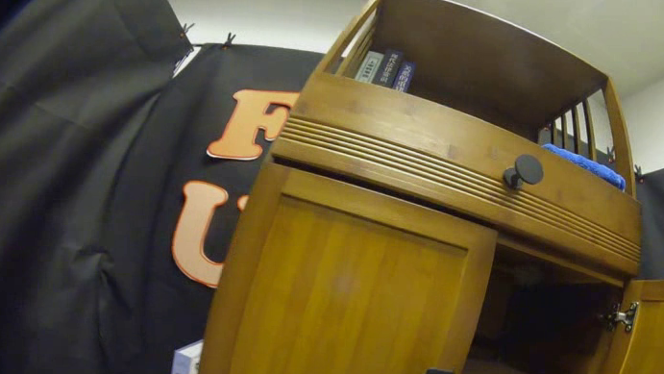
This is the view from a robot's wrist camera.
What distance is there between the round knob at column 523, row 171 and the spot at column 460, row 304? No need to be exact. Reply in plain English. In the real scene, the round knob at column 523, row 171 and the spot at column 460, row 304 are separated by 19 cm, point to point.
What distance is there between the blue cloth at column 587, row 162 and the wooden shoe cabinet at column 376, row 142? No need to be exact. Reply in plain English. In the real scene, the blue cloth at column 587, row 162 and the wooden shoe cabinet at column 376, row 142 are separated by 38 cm, point to point.
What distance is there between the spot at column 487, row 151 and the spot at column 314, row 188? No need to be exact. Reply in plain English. In the real scene, the spot at column 487, row 151 and the spot at column 314, row 188 are separated by 22 cm, point to point.
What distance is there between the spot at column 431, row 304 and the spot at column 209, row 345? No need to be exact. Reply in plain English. In the real scene, the spot at column 431, row 304 and the spot at column 209, row 345 are separated by 25 cm, point to point.
